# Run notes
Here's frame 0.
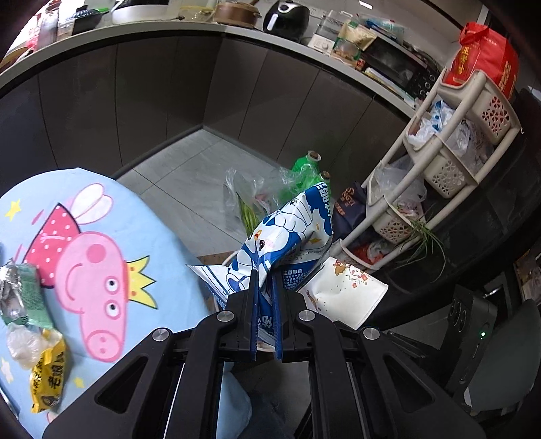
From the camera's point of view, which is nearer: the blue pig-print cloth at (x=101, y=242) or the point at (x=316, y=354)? point at (x=316, y=354)
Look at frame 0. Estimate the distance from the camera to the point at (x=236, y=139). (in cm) 133.4
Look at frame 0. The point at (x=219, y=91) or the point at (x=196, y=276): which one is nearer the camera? point at (x=196, y=276)
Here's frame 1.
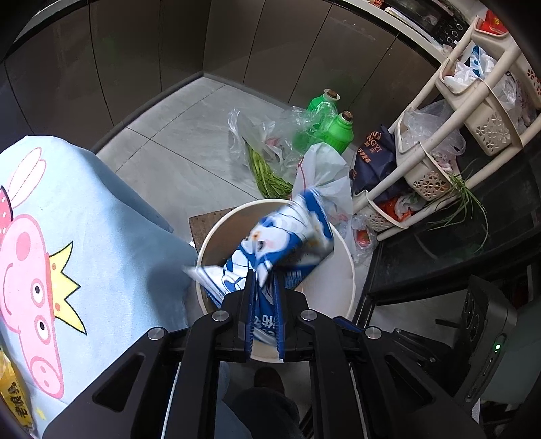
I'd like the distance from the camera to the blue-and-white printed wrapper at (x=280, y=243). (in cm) 11.6
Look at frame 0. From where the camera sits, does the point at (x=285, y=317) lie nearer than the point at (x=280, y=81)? Yes.
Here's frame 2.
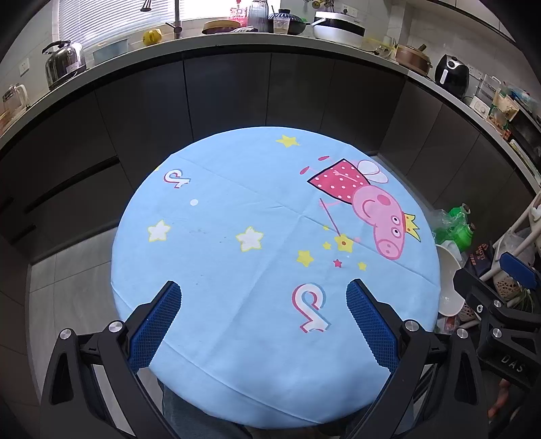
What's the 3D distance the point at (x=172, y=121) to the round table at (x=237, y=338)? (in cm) 79.6
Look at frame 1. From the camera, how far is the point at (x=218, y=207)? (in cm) 76.4
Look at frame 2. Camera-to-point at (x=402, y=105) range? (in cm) 103.8
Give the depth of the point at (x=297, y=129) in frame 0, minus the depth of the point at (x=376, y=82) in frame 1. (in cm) 40.6
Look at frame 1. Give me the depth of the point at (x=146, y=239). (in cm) 13.7
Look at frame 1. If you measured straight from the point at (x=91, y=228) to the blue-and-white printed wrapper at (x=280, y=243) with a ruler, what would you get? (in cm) 13.0
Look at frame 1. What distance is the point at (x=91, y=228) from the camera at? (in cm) 10.8
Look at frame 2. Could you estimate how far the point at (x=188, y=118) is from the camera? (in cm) 70.7
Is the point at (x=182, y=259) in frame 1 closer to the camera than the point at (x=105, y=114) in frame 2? Yes.
